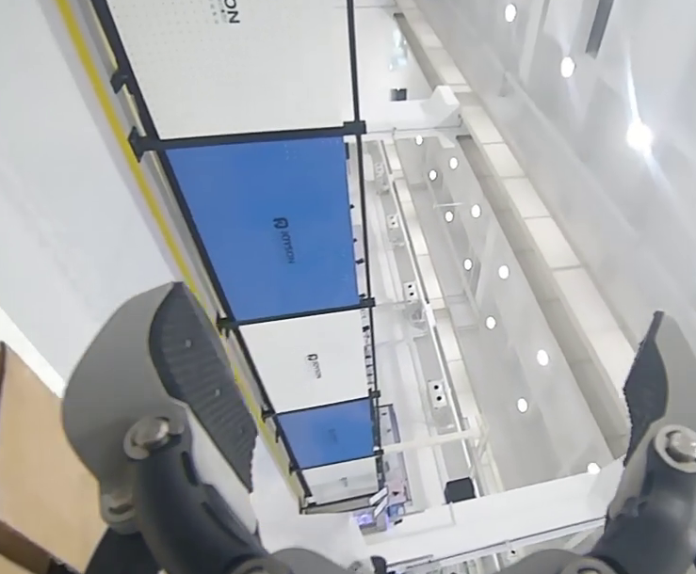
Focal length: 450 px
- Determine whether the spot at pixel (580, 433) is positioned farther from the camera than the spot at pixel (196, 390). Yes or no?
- Yes.
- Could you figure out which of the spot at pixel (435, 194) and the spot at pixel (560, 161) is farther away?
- The spot at pixel (435, 194).
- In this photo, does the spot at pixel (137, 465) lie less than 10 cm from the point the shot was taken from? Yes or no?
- Yes.
